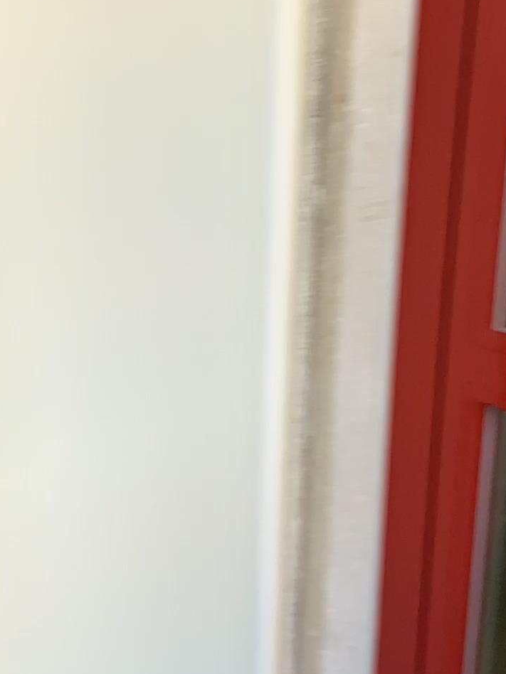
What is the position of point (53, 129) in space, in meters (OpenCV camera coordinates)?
(-0.21, -0.22, 1.16)

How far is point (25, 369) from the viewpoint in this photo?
1.21 metres

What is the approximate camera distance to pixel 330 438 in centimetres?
151

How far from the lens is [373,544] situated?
1.56m

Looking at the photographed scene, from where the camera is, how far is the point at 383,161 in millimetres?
1391

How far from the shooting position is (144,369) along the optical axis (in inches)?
53.5

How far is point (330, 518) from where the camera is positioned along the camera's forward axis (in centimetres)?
155

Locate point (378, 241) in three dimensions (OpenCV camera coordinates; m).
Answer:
(0.16, -0.12, 1.42)

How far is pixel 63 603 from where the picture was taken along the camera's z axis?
54.3 inches

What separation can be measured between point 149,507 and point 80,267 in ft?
1.17

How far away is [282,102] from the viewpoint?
1.35 m

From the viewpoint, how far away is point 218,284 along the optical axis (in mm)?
1425

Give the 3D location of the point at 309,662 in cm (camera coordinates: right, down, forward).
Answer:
(8, 45, 163)
